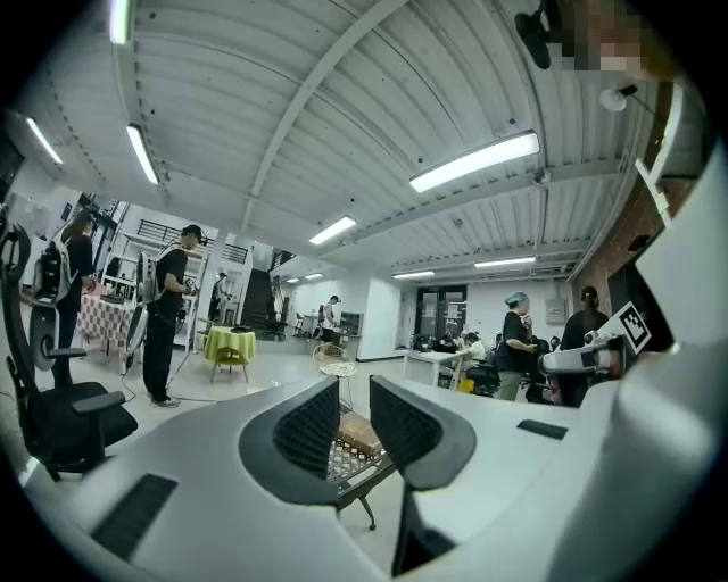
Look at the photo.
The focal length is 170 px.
Euclidean distance the spot at 299,355 to the spot at 349,380 (feet) = 5.6
depth reading for the spot at 440,205 (feet) = 6.6
depth to the spot at 369,280 (feet) = 15.0
the spot at 496,382 distance to camera (feet) = 6.6
